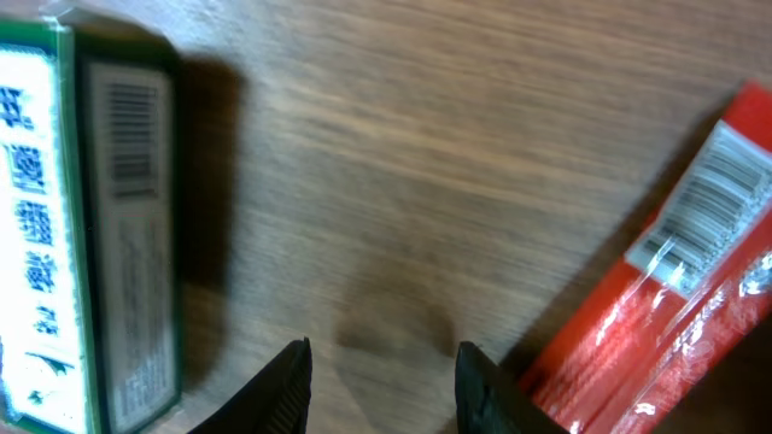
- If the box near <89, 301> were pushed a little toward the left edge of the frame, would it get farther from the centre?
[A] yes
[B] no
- A
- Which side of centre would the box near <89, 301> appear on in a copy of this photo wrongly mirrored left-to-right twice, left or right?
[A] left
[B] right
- A
